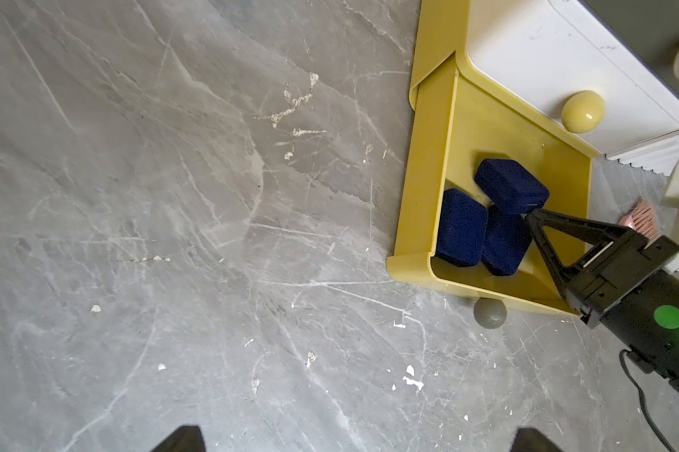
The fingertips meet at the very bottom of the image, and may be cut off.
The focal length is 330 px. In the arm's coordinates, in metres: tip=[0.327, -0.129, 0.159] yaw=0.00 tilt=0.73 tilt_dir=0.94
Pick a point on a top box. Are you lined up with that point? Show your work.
Top box: pixel (511, 185)
Spot straight below the gripper: (251, 358)
Gap right in the picture ≈ 0.225 m
Gap up in the picture ≈ 0.138 m
Picture right, in the arm's axes = (cos(yaw), sin(yaw)) = (cos(0.00), sin(0.00)) = (1.000, 0.000)
Picture up, in the arm's axes = (-sin(yaw), cos(yaw)) = (0.000, 1.000)
Move = gap right · picture right + gap up · picture up = 0.225 · (1.000, 0.000) + 0.138 · (0.000, 1.000) = (0.225, 0.138) m
New position = tip + move = (0.327, -0.129) + (0.225, 0.138) = (0.552, 0.009) m
Length of the move = √(0.225² + 0.138²) = 0.264 m
Lined up (within 0.02 m)? 0.264 ≥ 0.02, so no
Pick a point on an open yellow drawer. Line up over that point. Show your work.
Open yellow drawer: pixel (504, 130)
Spot straight below the gripper: (251, 358)
Gap right in the picture ≈ 0.264 m
Gap up in the picture ≈ 0.213 m
Picture right, in the arm's axes = (cos(yaw), sin(yaw)) = (cos(0.00), sin(0.00)) = (1.000, 0.000)
Picture up, in the arm's axes = (-sin(yaw), cos(yaw)) = (0.000, 1.000)
Move = gap right · picture right + gap up · picture up = 0.264 · (1.000, 0.000) + 0.213 · (0.000, 1.000) = (0.264, 0.213) m
New position = tip + move = (0.327, -0.129) + (0.264, 0.213) = (0.591, 0.084) m
Length of the move = √(0.264² + 0.213²) = 0.339 m
Lined up to begin with (within 0.02 m)? 0.339 ≥ 0.02, so no
